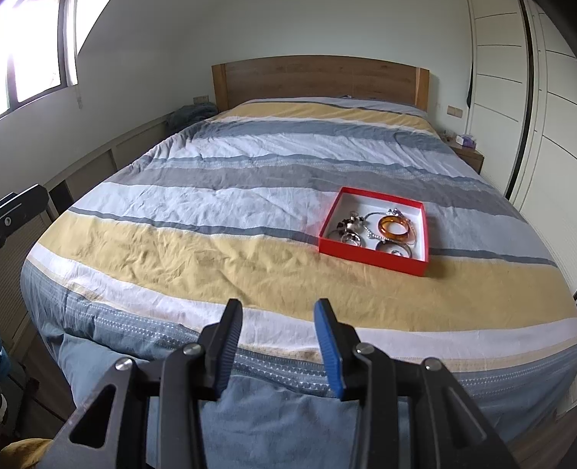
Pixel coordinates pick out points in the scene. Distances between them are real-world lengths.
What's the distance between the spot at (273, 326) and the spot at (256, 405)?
0.116 m
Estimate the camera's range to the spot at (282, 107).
1.465 m
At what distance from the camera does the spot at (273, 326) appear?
0.306 m
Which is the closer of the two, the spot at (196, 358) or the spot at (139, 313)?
the spot at (196, 358)
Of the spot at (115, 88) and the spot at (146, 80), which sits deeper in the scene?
the spot at (146, 80)
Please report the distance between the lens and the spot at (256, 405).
0.209 m
